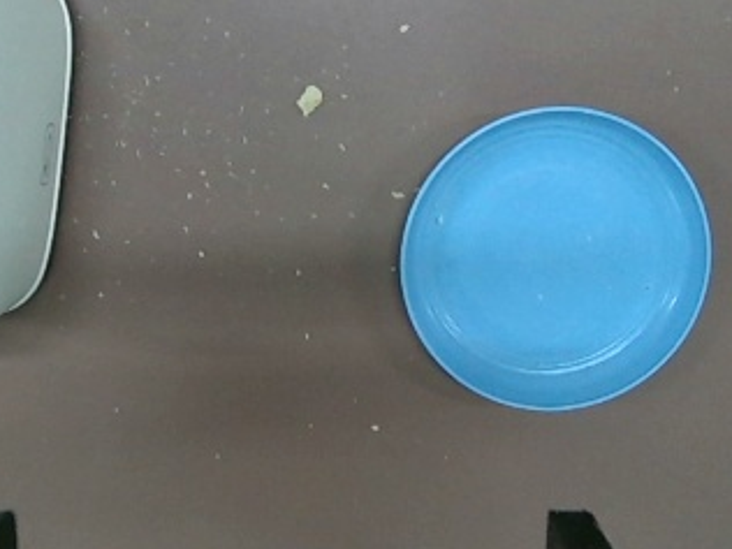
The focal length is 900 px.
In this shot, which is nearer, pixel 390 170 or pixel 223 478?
pixel 390 170

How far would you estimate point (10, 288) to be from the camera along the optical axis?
524mm

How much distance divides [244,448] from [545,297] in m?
0.228

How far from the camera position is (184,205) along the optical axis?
58.5cm

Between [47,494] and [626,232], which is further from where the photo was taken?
[47,494]

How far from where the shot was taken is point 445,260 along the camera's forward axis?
591mm

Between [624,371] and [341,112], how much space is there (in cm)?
25.2

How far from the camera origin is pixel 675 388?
62.5cm

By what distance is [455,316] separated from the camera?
0.601 metres

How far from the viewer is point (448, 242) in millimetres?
589

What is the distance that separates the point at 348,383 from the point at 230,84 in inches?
8.46

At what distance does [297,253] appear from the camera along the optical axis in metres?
0.595

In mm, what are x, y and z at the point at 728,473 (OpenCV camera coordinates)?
(250, 136, 641)

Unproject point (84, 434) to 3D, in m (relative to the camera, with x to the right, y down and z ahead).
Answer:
(-0.193, 0.108, 0.621)

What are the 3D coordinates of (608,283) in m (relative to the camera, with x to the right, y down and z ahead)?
(0.159, 0.005, 0.599)

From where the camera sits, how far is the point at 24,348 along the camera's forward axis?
60.5cm

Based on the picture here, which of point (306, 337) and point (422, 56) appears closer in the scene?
point (422, 56)

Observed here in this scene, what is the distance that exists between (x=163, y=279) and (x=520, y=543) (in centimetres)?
30.8

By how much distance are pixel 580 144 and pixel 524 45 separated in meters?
0.073

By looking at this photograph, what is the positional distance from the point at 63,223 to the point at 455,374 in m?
0.275

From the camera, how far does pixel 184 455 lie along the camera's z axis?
0.627 m
